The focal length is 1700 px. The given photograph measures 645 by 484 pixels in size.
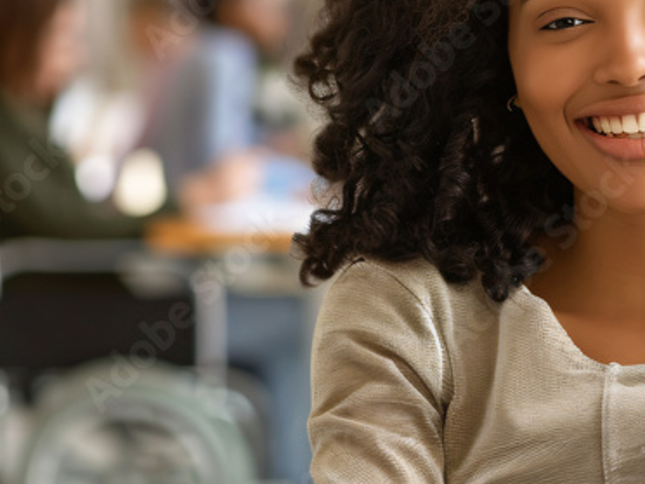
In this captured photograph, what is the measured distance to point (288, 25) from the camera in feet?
12.8

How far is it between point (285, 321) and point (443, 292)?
6.95 ft

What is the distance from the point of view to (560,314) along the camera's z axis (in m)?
1.27

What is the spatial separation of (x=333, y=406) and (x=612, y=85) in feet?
0.98

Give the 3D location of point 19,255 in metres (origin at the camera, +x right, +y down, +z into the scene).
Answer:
(-0.57, 0.03, 3.22)

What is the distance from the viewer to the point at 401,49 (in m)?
1.30

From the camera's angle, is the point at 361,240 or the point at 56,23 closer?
the point at 361,240

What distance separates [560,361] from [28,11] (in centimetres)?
241

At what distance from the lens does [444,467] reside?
1.22 metres

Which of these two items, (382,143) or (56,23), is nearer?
(382,143)

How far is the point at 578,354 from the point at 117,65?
6.42 metres

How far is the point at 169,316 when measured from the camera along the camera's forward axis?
3024 millimetres

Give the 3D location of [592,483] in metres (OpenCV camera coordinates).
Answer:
(0.19, 0.17, 1.18)

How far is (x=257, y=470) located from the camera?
11.7ft

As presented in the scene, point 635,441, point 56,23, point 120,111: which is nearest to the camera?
point 635,441

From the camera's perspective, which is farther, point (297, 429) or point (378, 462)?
point (297, 429)

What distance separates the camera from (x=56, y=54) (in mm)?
3473

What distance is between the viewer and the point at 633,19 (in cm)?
115

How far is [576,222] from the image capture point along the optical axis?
1.32 meters

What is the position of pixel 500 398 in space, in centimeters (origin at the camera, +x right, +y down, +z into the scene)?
(12, 11, 119)

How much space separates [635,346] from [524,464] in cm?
13

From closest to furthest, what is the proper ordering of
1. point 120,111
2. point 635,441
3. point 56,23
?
point 635,441
point 56,23
point 120,111

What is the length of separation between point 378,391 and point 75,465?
78.8 inches
